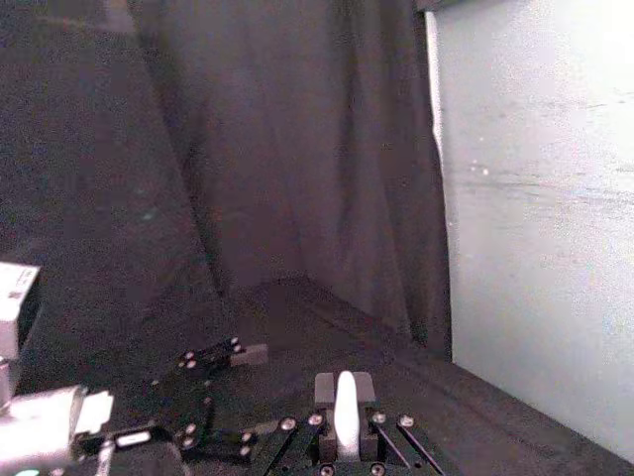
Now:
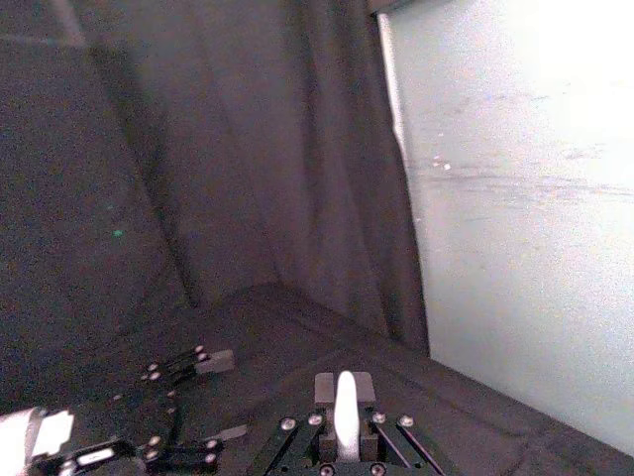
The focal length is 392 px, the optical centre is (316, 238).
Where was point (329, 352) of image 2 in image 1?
[359, 352]
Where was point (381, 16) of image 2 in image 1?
[428, 14]
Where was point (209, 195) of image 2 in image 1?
[243, 187]
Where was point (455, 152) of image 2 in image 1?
[495, 157]
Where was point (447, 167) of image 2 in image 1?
[485, 172]
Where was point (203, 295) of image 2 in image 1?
[231, 285]
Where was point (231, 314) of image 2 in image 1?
[258, 307]
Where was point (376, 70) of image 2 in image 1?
[419, 69]
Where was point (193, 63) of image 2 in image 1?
[236, 54]
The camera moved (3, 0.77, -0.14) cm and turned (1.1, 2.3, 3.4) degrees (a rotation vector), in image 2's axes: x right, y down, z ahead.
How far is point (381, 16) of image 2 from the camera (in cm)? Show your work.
In image 1: (428, 14)
Lens distortion: small
With the camera's turn undone = (428, 14) rotated by (-1.1, -2.3, -3.4) degrees = (397, 20)
Disparity in x = 397 - 381 = 16 px
Pixels from centre = 397 - 316 = 81 px
Depth = (focal length · move right - pixels from centre · move ahead) / disparity = (392 · 3 - 81 · (-0.14)) / 16 = (1176 - (-11.34)) / 16 = 1187.34 / 16 = 74.2 cm
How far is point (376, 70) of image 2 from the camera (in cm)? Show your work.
In image 1: (419, 69)
Lens distortion: small
With the camera's turn undone = (419, 69) rotated by (-1.1, -2.3, -3.4) degrees = (392, 74)
Disparity in x = 392 - 376 = 16 px
Pixels from centre = 392 - 316 = 76 px
Depth = (focal length · move right - pixels from centre · move ahead) / disparity = (392 · 3 - 76 · (-0.14)) / 16 = (1176 - (-10.64)) / 16 = 1186.64 / 16 = 74.2 cm
